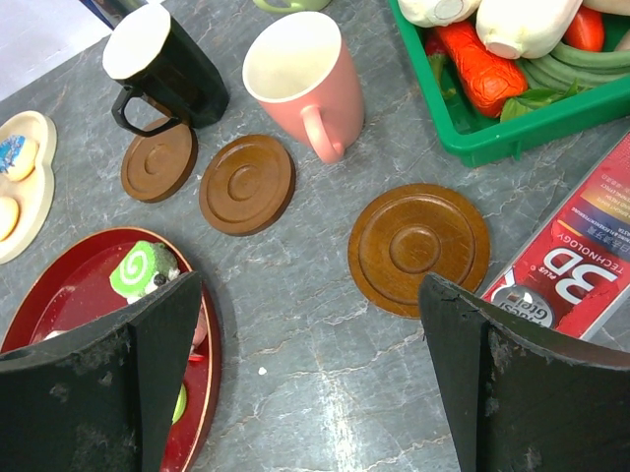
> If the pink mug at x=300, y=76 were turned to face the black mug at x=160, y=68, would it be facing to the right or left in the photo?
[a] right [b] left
b
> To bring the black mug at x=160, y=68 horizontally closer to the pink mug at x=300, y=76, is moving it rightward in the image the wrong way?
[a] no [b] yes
a
